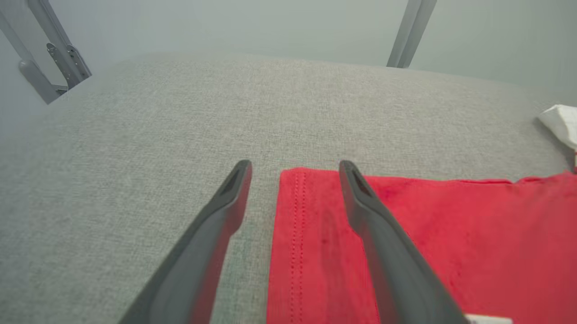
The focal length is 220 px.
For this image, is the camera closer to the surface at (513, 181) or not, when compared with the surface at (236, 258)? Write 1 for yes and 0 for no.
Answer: 0
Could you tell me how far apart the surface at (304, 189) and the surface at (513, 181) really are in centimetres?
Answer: Approx. 17.0 cm.
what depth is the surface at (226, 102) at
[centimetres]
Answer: Approx. 23.0 cm.
